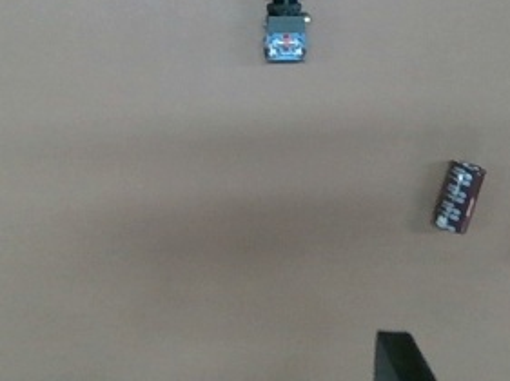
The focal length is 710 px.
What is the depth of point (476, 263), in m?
0.664
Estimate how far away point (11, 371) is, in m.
0.681
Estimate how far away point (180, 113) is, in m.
0.645
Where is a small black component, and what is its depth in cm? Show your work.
Position in the image: (465, 176)
Endpoints: (446, 229), (469, 164)
Apparent size = √((469 - 446)² + (229 - 164)²) = 69 px
Actual size ≈ 6.2 cm
Distance from the camera = focal length · actual size / apparent size = 710 · 6.2 / 69 = 63.8 cm
